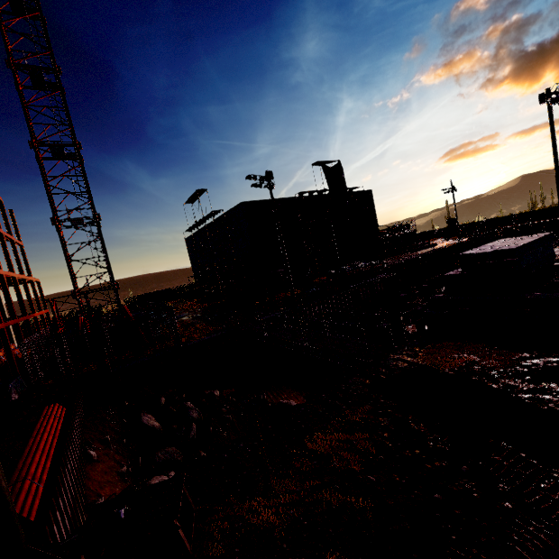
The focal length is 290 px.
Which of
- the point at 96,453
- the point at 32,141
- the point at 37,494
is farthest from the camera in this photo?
the point at 32,141

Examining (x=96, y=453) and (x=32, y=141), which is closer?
(x=96, y=453)

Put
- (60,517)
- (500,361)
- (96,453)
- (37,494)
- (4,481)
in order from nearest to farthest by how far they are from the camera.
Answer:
(4,481)
(37,494)
(60,517)
(500,361)
(96,453)

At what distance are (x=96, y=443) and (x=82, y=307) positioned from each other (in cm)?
1221

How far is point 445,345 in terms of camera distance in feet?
34.2

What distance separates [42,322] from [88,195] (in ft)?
67.7

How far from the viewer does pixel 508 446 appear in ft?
17.9

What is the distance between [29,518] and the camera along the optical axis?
19.0 ft

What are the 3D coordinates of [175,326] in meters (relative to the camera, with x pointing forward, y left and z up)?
(19.27, 6.94, -3.17)

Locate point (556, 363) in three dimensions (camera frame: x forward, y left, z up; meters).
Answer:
(7.81, -7.55, -2.30)

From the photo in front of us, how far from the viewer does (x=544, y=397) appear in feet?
21.9

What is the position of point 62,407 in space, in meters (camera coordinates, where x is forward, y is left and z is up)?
(11.48, 8.62, -5.08)

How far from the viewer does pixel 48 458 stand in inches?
311

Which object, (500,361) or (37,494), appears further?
(500,361)

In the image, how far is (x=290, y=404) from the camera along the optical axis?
58.1ft

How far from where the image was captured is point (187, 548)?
4469 mm

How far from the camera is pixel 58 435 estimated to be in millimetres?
10111

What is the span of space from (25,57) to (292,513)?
28.4 m

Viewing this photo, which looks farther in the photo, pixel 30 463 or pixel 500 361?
pixel 500 361

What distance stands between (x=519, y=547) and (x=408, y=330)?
30.1 metres

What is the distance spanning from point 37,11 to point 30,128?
26.1ft

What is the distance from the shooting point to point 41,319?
3355 cm

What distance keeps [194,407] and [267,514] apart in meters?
11.5
